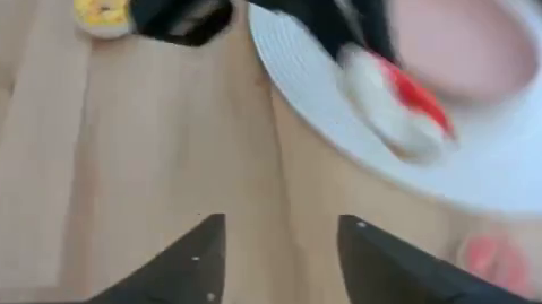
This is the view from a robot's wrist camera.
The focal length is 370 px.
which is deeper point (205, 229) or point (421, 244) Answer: point (421, 244)
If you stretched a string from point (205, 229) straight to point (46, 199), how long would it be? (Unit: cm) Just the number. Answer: 16.8
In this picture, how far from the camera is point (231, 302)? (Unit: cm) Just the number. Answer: 20.4
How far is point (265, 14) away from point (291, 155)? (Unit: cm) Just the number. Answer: 14.6
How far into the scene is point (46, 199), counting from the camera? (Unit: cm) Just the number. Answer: 21.1
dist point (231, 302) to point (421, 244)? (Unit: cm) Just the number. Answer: 13.4
